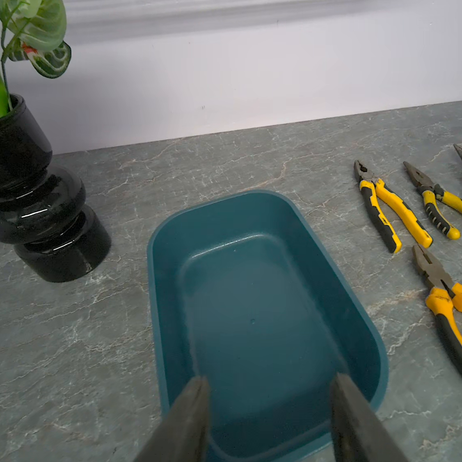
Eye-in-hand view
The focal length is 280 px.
The straight-line distance between the gripper tips and the dark teal storage box at 262,316 is 20.4 centimetres.
